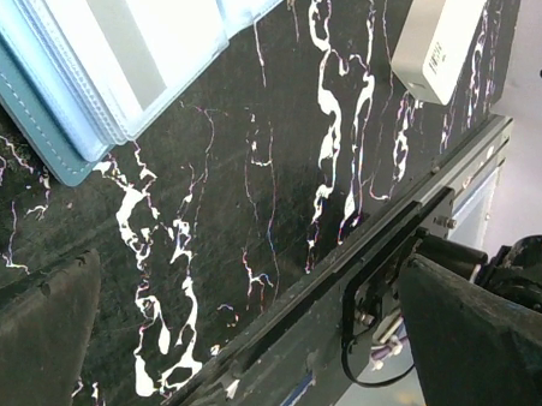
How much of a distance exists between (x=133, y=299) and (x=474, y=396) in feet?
0.47

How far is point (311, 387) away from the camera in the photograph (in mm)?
386

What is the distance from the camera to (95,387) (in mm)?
203

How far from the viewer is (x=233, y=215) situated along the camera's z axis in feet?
0.80

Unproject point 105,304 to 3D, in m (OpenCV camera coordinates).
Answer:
(-0.063, 0.038, 0.195)

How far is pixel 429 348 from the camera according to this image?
0.407 feet

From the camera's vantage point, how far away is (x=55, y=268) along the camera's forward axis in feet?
0.41

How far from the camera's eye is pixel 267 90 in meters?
0.24

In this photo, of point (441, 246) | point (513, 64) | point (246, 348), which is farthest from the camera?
point (513, 64)

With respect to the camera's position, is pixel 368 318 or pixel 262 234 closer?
pixel 262 234

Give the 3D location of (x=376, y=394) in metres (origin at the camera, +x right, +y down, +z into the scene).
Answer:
(0.108, 0.196, 0.535)

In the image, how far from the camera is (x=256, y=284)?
0.917ft

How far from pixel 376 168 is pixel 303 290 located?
10.2 centimetres

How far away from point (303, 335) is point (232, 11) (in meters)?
0.23

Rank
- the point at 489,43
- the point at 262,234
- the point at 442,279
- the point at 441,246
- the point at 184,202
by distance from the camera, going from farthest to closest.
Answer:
the point at 489,43 > the point at 441,246 > the point at 262,234 > the point at 184,202 > the point at 442,279

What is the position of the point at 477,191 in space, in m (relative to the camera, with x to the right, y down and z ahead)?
(0.247, -0.014, 0.628)

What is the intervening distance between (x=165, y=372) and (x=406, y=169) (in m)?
0.26

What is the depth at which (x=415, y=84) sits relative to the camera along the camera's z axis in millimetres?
354

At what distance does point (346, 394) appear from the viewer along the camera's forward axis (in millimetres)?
456

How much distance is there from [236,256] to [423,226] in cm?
26.5

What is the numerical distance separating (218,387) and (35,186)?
0.17 meters

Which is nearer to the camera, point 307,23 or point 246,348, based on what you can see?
point 307,23

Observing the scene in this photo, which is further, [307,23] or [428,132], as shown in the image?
[428,132]
